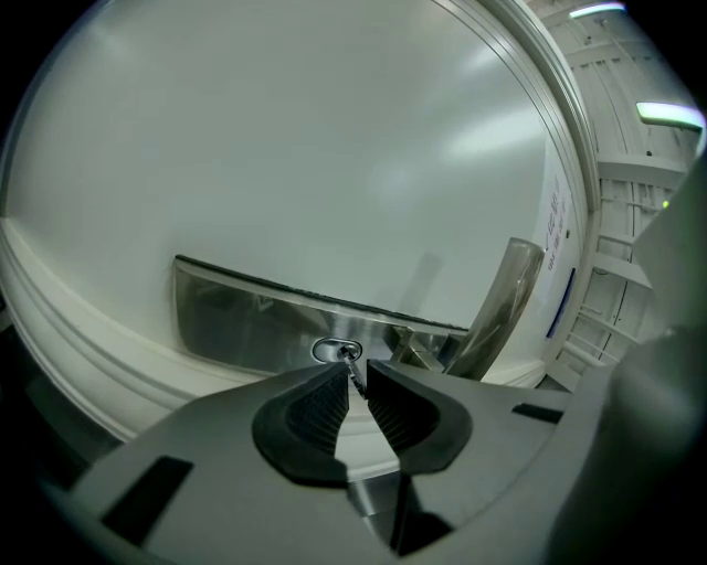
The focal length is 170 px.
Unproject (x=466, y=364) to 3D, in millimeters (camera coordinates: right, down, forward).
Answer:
(68, 53, 86)

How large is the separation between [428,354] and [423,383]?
7.0 cm

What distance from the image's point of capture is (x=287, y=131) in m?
0.077

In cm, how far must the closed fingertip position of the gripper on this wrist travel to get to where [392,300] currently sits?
4.6

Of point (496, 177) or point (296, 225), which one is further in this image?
point (496, 177)

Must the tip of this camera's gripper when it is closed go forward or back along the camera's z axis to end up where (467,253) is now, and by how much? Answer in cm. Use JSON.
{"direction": "forward", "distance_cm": 3.0}

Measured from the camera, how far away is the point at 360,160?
9.4 cm

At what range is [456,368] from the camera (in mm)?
89

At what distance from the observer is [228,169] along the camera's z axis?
7.3 cm

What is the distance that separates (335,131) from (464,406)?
152mm

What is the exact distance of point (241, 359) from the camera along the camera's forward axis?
0.100 metres

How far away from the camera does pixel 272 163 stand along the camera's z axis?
0.263ft

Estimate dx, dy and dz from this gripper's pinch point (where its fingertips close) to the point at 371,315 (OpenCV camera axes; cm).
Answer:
(0.4, -2.8, 1.0)

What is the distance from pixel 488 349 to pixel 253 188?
0.168 metres

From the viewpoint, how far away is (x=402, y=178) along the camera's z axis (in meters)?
0.104

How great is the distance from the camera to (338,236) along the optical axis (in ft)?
0.339

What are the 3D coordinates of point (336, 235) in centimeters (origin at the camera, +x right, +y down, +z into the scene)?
(-1.2, -2.8, 10.3)

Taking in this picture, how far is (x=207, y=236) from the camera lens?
8.0 centimetres

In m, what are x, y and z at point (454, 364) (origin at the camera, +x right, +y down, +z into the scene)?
(0.063, 0.054, 0.091)

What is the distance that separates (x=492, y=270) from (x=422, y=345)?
0.122 metres

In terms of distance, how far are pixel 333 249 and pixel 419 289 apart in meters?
0.077

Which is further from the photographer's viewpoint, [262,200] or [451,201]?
[451,201]

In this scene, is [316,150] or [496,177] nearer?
[316,150]

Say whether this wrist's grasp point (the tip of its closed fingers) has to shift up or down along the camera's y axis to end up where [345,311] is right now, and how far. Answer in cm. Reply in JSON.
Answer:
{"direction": "up", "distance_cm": 3.2}
